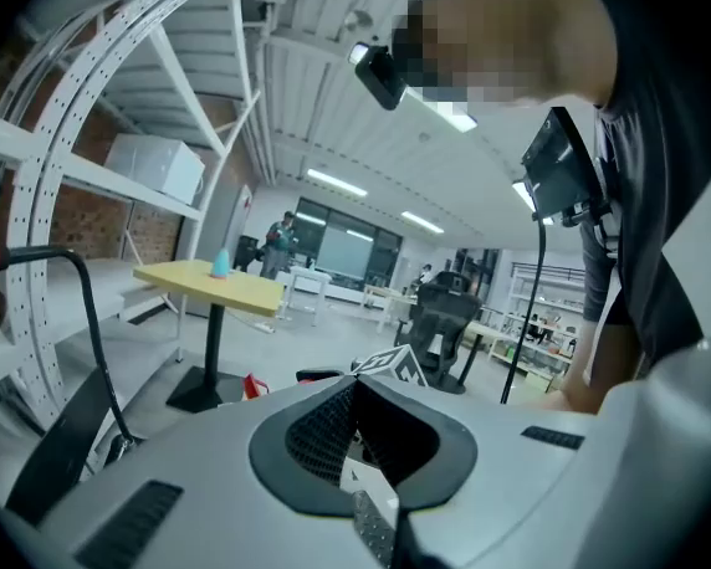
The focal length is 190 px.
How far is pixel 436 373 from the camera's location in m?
1.39

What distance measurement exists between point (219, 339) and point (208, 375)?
9.99 inches

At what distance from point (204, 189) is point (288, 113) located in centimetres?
172.9

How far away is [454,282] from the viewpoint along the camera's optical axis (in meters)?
1.35

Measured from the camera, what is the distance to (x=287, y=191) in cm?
438.2

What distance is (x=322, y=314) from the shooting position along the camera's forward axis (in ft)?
11.61

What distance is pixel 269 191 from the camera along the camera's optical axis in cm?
425.6

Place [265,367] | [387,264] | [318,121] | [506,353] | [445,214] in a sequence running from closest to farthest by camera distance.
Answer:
[265,367]
[318,121]
[506,353]
[445,214]
[387,264]

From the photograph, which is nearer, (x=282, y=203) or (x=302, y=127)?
(x=302, y=127)

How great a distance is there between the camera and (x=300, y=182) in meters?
4.41

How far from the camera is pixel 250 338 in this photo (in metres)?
1.74

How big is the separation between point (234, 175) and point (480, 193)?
4336 millimetres

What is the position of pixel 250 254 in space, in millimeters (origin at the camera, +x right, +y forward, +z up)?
(-1604, 2605, 465)

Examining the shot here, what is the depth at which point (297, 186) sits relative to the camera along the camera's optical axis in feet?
14.50

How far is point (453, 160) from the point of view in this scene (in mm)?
2314

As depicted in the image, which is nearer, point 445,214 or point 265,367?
point 265,367

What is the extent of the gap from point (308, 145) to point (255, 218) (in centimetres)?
239.2

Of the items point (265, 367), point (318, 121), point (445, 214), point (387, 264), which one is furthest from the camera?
point (387, 264)

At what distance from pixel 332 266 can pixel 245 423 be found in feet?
16.37

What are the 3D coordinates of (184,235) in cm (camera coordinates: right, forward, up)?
(-179.4, 151.1, 51.4)

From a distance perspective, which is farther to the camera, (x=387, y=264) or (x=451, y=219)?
(x=387, y=264)

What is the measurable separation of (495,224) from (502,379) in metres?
3.35

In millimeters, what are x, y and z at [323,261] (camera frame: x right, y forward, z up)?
(-843, 4914, 615)
